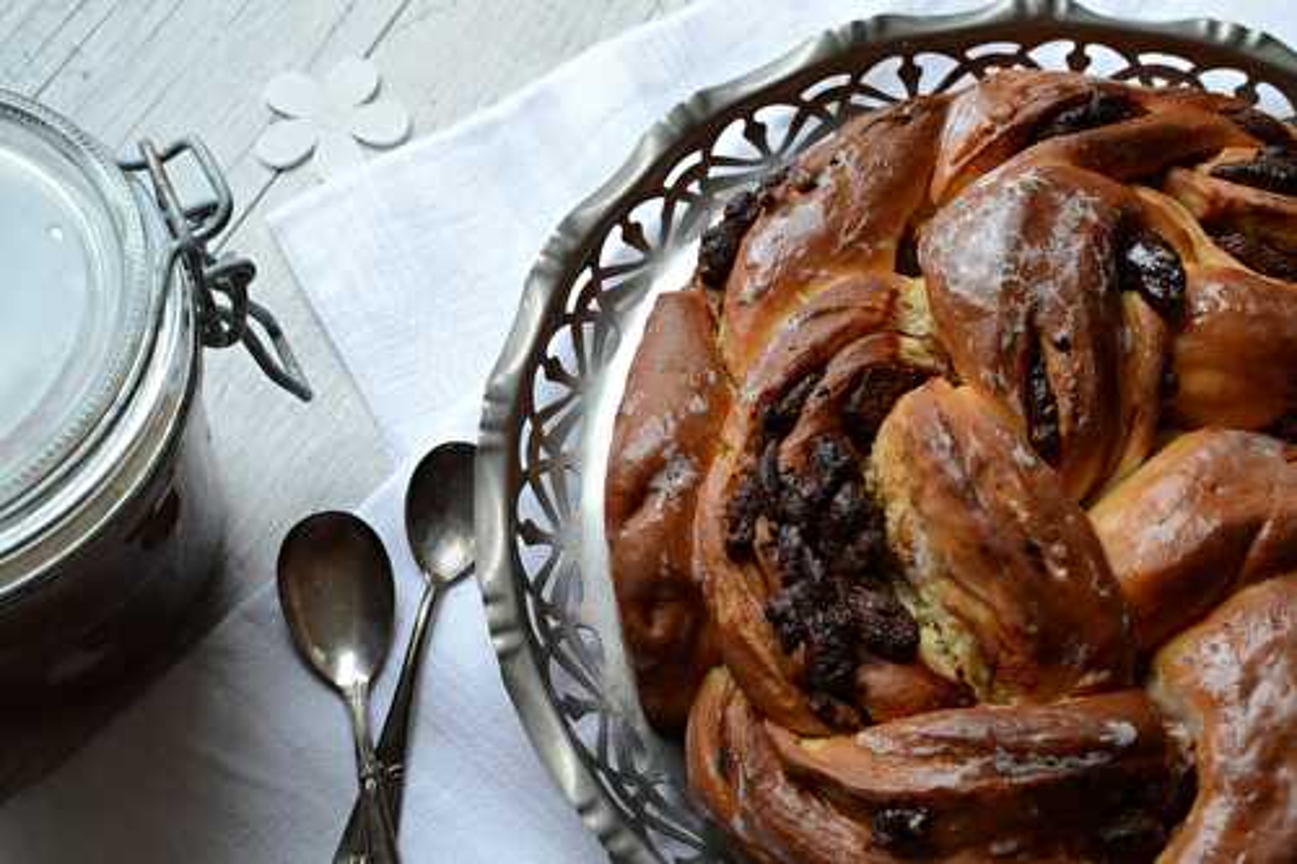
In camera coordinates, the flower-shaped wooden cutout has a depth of 71.5 centimetres.
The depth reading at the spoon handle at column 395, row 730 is 64.3 centimetres.
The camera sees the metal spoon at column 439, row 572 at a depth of 65.8 centimetres.
